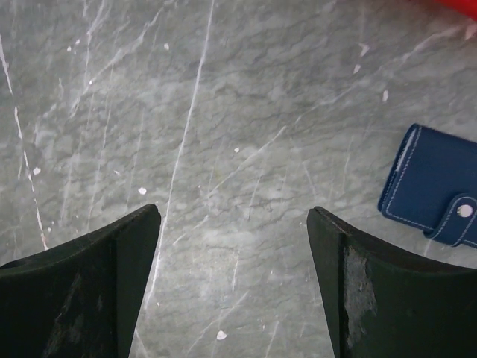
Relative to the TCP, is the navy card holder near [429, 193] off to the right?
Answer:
Yep
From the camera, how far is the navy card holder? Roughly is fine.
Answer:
22 cm
